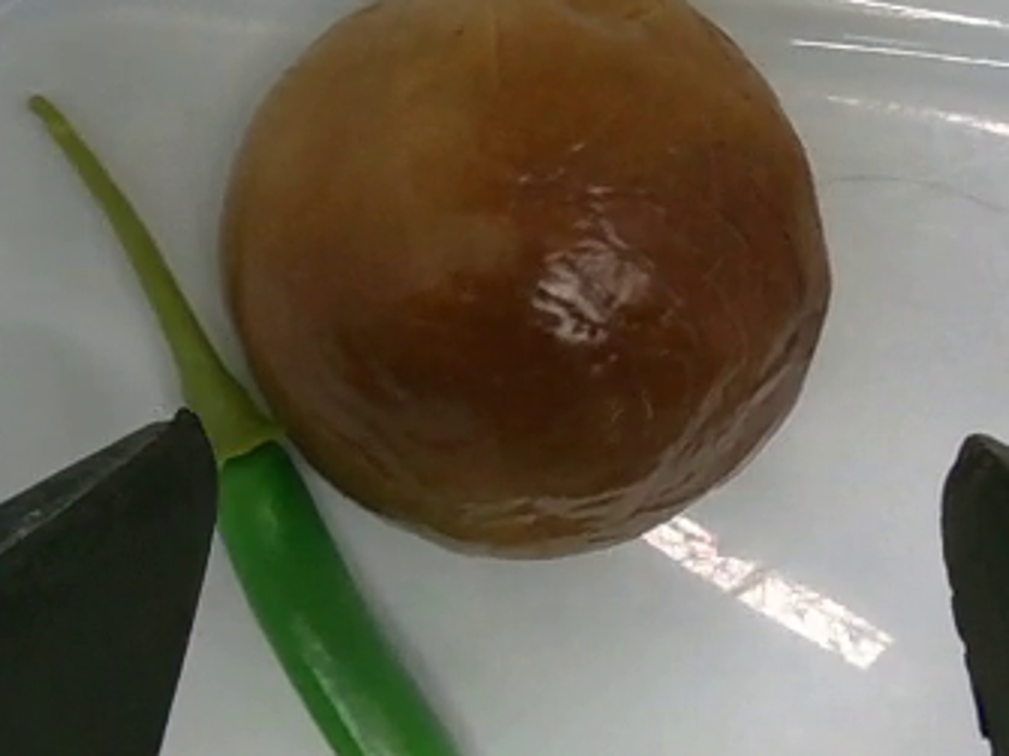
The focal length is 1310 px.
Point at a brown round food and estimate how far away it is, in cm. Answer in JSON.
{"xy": [528, 275], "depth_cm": 14.0}
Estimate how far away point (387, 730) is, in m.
0.181
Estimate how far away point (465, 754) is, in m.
0.196
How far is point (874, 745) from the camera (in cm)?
20.0
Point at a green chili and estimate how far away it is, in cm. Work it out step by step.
Pixel: (368, 706)
Endpoints: (244, 587), (334, 537)
Span in pixels = sqrt((334 - 244)^2 + (587 - 537)^2) = 103 px
Physical span ≈ 1.4 cm
Distance = focal length * physical span / span in pixels = 1310 * 1.4 / 103 = 17.8 cm
